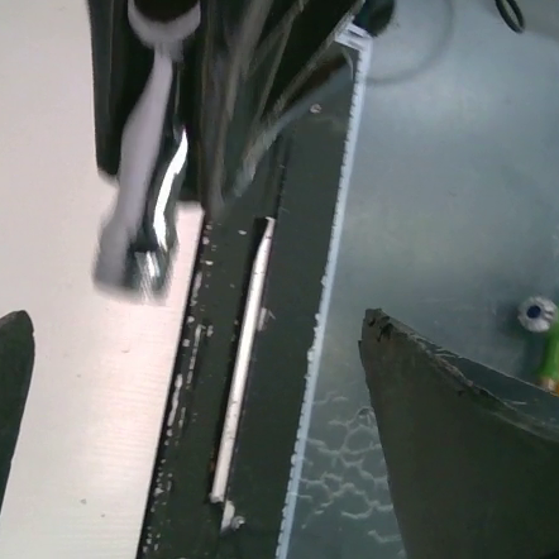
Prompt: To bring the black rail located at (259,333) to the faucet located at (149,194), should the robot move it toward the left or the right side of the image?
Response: left

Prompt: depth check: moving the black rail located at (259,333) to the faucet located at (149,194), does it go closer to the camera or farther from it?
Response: closer

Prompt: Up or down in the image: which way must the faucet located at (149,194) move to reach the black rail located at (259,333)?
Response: down

